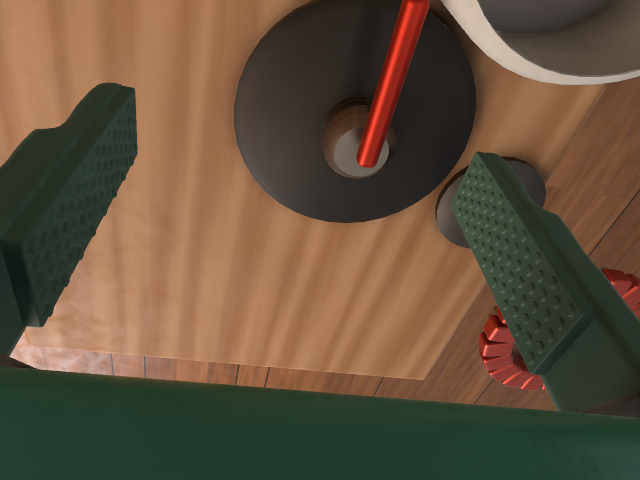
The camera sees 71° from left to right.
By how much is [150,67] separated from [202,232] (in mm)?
171

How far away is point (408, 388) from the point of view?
211.6 centimetres

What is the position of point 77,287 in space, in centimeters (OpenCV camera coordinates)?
(-27.6, 5.4, 51.3)

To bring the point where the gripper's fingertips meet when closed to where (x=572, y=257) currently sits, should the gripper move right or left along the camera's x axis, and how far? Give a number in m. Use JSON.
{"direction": "right", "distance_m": 0.063}

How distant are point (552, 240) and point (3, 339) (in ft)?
0.388

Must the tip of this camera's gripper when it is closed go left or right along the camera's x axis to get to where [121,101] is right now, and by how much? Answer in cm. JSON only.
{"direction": "left", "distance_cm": 4.9}

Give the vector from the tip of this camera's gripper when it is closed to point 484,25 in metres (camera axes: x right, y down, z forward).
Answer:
(0.095, -0.092, 0.109)

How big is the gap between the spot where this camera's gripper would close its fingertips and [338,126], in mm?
217

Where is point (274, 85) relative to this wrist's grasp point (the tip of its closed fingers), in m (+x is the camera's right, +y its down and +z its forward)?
(-0.033, -0.096, 0.219)

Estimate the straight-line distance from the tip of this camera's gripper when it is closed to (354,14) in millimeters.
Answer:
235

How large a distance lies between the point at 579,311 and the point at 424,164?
0.335 metres

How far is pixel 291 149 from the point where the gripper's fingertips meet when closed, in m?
0.261

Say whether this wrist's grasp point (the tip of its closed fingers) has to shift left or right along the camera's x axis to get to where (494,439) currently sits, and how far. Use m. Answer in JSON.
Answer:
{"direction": "right", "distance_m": 0.023}

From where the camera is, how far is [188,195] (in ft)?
1.452

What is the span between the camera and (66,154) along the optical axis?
9.6 centimetres

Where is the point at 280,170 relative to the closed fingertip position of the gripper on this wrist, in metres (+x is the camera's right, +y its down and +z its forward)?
(-0.033, -0.036, 0.268)

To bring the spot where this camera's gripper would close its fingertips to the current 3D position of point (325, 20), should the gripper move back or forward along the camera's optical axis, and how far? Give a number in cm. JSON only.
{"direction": "forward", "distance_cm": 19.0}

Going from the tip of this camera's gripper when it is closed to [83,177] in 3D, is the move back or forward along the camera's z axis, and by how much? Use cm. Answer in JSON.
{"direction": "back", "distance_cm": 4.6}

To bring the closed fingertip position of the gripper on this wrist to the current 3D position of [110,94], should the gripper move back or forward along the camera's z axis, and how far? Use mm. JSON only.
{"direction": "back", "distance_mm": 24}

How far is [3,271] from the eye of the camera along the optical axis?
0.250ft
